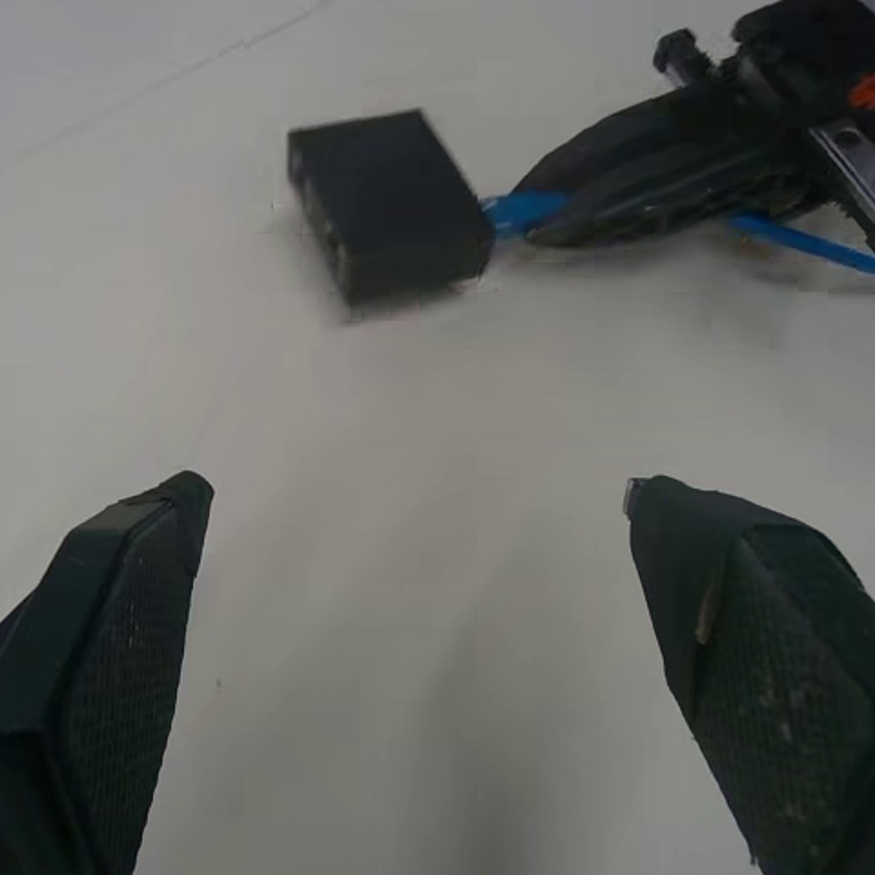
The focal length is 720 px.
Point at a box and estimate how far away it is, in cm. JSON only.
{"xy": [389, 203], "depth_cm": 20.3}
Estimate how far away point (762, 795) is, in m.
0.069
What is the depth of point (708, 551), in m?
0.077
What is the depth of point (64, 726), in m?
0.059
